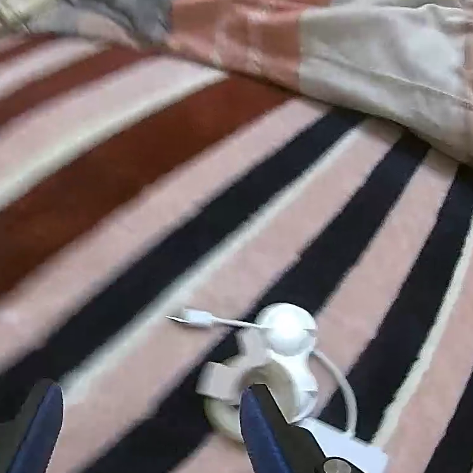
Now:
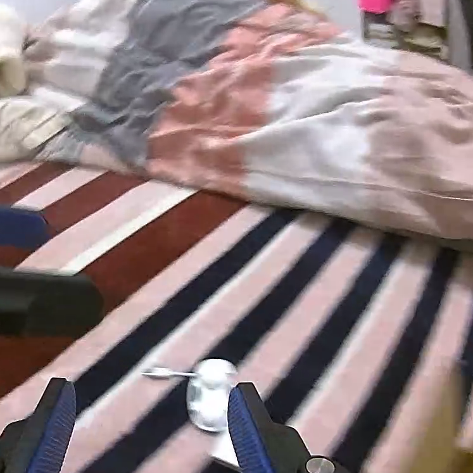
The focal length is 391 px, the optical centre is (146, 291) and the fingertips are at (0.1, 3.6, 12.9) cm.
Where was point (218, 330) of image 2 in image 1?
[283, 256]
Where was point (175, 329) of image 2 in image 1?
[214, 250]
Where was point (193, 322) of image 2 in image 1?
[243, 242]
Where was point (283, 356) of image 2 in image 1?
[374, 307]
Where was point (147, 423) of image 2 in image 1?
[178, 403]
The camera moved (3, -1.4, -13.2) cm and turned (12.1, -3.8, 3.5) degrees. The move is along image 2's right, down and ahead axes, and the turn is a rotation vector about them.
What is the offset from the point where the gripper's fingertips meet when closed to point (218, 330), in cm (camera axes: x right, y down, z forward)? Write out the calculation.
Same point in image 1: (283, 256)
Lens distortion: small
With the camera's turn undone = (283, 256) rotated by (-12.1, 3.8, -3.5) degrees = (313, 330)
Shift in x = 313 - 218 = 95 px
Pixels from centre = 313 - 146 = 167 px
Depth = (focal length * move right - pixels from centre * move ahead) / shift = (391 * 3 - 167 * (-13.2)) / 95 = (1173 - (-2204.4)) / 95 = 3377.4 / 95 = 35.6 cm
Right of the camera ~ 6.7 cm
Down from the camera ~ 3.6 cm
Offset = (right, down, depth) - fingertips = (6.7, 3.6, 35.6) - (0.1, 3.6, 12.9) = (6.6, 0.0, 22.7) cm
Between the fingers? no
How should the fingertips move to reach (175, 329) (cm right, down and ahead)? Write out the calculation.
Same point in image 1: (214, 250)
Lens distortion: small
With the camera's turn undone = (214, 250) rotated by (-12.1, 3.8, -3.5) degrees = (241, 328)
Shift in x = 241 - 175 = 66 px
Pixels from centre = 241 - 146 = 95 px
Depth = (focal length * move right - pixels from centre * move ahead) / shift = (391 * 3 - 95 * (-13.2)) / 66 = (1173 - (-1254)) / 66 = 2427 / 66 = 36.8 cm
Right of the camera = (x - centre x) * depth / focal length = (175 - 146) * 36.8 / 391 = 2.7 cm
Down from the camera = (y - centre y) * depth / focal length = (329 - 291) * 36.8 / 391 = 3.6 cm
Offset = (right, down, depth) - fingertips = (2.7, 3.6, 36.8) - (0.1, 3.6, 12.9) = (2.6, 0.0, 23.9) cm
Between the fingers? no
